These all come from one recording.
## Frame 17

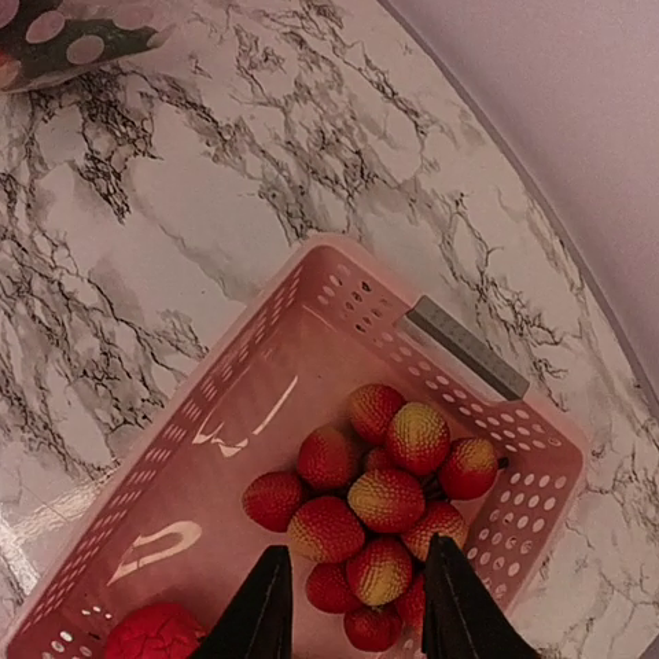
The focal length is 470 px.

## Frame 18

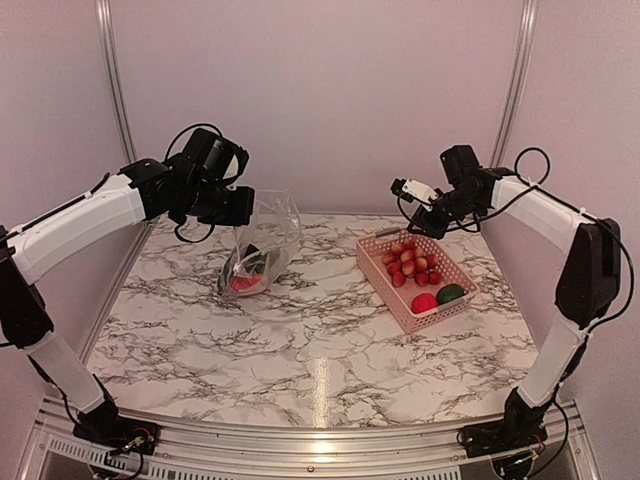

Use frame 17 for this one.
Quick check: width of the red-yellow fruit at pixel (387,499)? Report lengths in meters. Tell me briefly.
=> 0.040 m, roughly.
